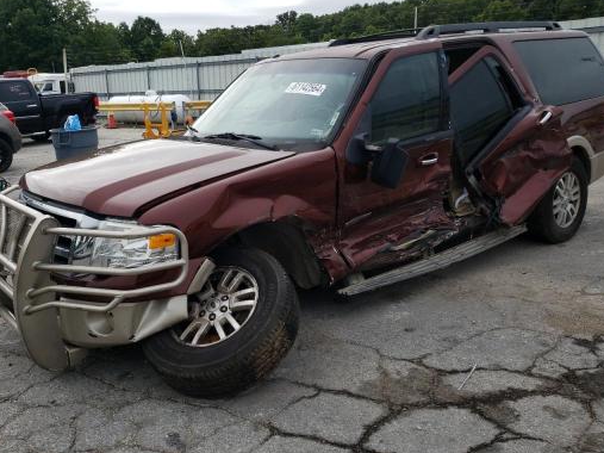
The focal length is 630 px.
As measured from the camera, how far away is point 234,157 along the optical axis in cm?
380

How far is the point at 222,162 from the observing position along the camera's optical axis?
371 cm

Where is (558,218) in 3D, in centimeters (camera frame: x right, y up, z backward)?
(234, 7, -578)

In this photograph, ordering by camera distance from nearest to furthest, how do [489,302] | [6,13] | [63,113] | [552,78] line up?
[489,302] → [552,78] → [63,113] → [6,13]

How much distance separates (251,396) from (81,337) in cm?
94

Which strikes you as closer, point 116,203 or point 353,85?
point 116,203

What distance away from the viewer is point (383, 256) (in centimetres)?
432

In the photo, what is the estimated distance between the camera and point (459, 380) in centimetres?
345

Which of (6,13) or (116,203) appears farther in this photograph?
(6,13)

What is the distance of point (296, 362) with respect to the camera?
3736mm

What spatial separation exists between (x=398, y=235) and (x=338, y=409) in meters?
1.57

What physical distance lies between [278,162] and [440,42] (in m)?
1.86

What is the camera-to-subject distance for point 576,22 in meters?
18.7

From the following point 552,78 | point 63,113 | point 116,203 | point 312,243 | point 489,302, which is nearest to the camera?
point 116,203

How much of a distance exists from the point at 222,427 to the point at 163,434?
28 cm

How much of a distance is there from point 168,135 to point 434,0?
71.9m

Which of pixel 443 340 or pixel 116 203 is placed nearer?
pixel 116 203

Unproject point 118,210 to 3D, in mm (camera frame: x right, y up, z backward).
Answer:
(-926, 81, -3175)

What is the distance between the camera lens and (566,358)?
144 inches

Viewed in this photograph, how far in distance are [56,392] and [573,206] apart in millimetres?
4719

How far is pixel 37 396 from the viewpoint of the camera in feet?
11.3

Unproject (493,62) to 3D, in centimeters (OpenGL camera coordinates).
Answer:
(158, 135, -524)

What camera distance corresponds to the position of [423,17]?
54.4 meters
